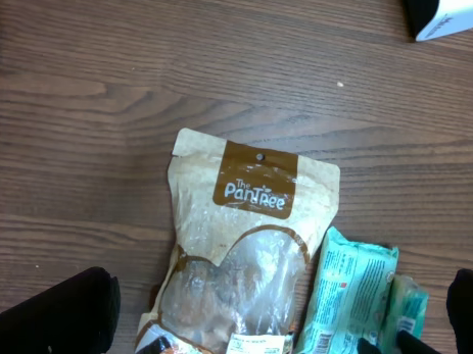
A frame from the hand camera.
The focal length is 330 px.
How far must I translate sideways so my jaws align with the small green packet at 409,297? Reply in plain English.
12.0 cm to the right to line up with the small green packet at 409,297.
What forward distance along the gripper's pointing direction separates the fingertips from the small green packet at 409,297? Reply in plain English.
I'd say 14.1 cm.
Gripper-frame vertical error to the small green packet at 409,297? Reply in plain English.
The gripper's vertical error to the small green packet at 409,297, expressed in its own frame, is 15.5 cm down.
